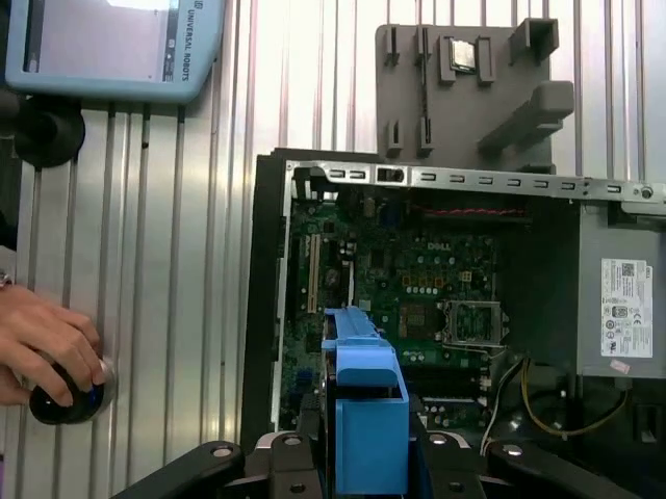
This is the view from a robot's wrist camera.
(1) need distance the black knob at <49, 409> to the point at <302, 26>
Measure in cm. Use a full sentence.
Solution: distance from the black knob at <49, 409> to the point at <302, 26> is roughly 50.4 centimeters
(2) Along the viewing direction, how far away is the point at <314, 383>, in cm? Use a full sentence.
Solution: The point at <314, 383> appears at a camera distance of 45.0 centimeters.
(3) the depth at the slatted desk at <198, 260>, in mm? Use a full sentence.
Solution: The z-distance from the camera to the slatted desk at <198, 260> is 475 millimeters.
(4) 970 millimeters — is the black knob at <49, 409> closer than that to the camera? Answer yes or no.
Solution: Yes
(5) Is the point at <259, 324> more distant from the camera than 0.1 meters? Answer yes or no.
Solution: Yes
